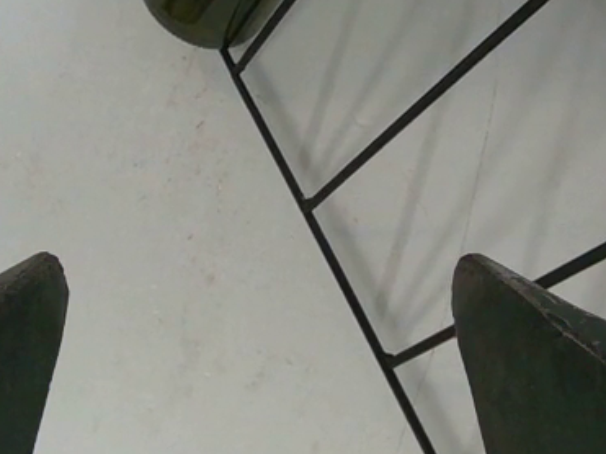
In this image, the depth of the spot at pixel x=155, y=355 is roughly 0.361 m.
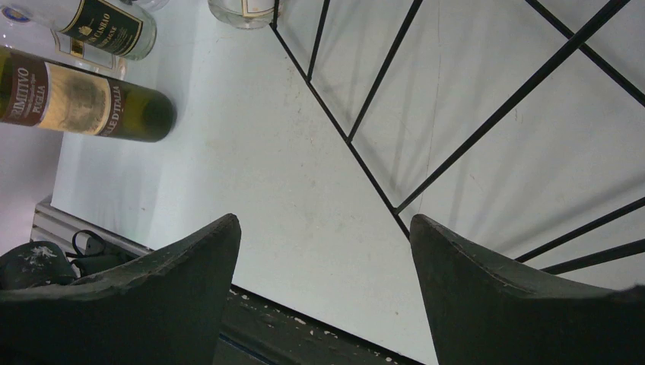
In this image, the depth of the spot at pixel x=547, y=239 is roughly 0.258 m.
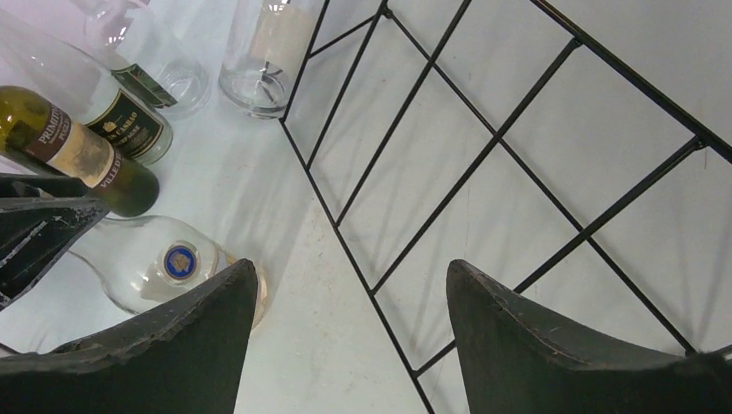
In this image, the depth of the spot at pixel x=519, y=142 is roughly 0.451 m.
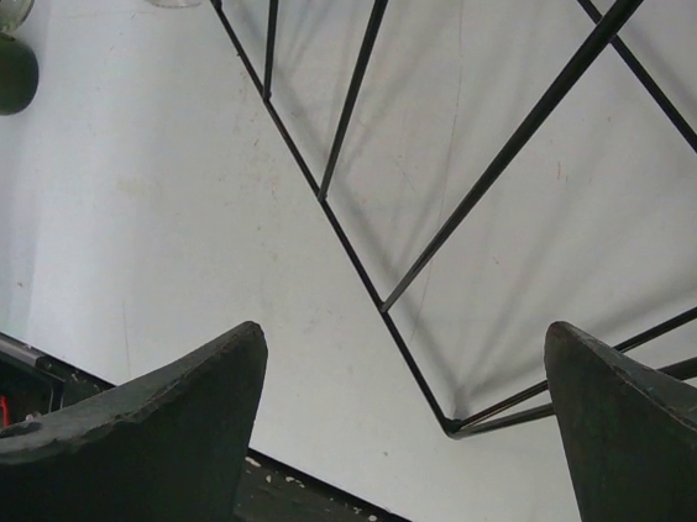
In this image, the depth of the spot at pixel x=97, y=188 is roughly 0.481 m.
